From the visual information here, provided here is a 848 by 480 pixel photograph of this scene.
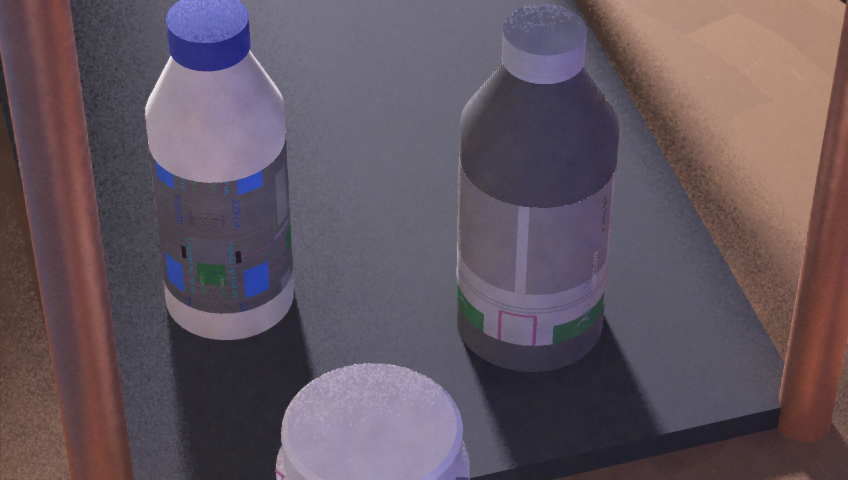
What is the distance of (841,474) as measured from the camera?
2.735ft

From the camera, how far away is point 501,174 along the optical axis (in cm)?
79.0

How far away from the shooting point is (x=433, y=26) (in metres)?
1.017

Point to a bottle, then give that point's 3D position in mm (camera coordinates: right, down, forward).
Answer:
[535, 199], at (41, -15, 793)

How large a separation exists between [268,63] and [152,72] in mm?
53

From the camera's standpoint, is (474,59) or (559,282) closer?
(559,282)

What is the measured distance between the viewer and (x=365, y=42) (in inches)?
39.68

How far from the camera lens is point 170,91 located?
0.800m

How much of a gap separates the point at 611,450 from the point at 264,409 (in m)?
0.135

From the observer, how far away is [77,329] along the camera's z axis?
2.265 ft

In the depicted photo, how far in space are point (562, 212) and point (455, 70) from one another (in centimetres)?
20.9

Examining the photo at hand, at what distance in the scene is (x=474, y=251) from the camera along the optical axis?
827 mm

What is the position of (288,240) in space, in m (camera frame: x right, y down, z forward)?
(-0.054, 0.000, 0.858)

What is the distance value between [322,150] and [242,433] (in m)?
0.167

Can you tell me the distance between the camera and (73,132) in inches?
25.16

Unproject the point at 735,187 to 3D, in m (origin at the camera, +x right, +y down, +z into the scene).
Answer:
(0.137, -0.023, 0.953)

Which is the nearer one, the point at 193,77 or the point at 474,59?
the point at 193,77

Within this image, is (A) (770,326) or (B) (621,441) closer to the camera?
(B) (621,441)
